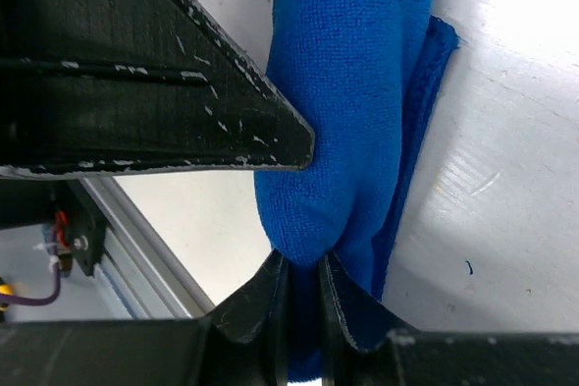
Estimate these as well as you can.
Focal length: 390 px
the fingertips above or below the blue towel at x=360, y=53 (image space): Below.
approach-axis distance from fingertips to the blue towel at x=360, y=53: 0.026 metres.
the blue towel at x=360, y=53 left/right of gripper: Right.
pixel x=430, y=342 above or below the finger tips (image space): Below.
